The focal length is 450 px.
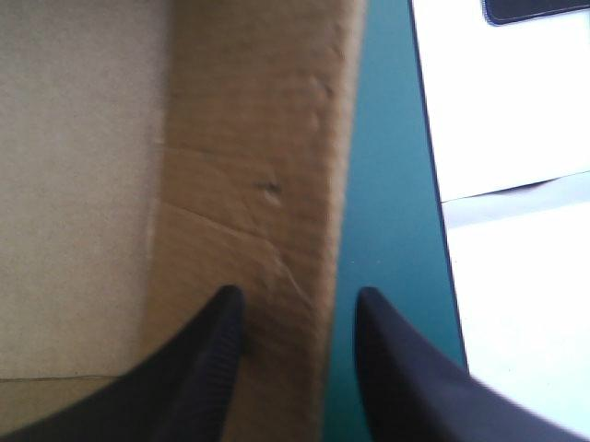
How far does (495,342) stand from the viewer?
25.2 cm

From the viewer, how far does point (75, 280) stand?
201mm

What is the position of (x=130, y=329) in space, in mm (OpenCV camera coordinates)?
(-73, 58, 206)

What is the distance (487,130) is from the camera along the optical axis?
24.4 centimetres

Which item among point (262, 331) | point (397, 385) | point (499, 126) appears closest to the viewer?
point (397, 385)

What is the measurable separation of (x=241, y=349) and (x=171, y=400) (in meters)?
0.05

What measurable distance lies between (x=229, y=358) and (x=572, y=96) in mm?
234

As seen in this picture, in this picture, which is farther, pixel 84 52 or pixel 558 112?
pixel 558 112

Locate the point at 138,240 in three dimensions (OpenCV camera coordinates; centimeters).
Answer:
(-6.9, 1.8, 20.3)

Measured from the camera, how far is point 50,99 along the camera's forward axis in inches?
7.62

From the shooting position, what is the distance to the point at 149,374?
0.254ft

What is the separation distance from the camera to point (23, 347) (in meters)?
0.20

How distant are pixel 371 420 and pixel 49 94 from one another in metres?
0.18

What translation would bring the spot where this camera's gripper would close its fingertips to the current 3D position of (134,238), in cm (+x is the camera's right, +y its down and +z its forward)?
(-7.2, -1.5, 8.0)

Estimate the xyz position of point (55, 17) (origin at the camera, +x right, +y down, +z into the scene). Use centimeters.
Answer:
(-9.9, -7.6, 19.1)

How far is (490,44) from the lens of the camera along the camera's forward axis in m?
0.24

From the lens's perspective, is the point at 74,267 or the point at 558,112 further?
the point at 558,112

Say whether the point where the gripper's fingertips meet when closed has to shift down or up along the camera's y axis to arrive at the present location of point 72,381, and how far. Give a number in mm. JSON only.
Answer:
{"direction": "down", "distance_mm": 49}

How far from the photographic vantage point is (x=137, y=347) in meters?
0.21

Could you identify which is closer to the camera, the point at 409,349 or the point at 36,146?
the point at 409,349

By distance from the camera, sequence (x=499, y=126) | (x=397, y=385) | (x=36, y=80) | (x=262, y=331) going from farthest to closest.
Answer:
(x=499, y=126) → (x=36, y=80) → (x=262, y=331) → (x=397, y=385)

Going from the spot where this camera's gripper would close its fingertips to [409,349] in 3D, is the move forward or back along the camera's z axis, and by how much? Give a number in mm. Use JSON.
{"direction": "back", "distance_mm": 35}

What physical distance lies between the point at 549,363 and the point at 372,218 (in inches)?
5.57

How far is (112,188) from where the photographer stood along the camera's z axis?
20.0 cm

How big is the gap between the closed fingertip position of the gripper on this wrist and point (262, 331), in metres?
0.01
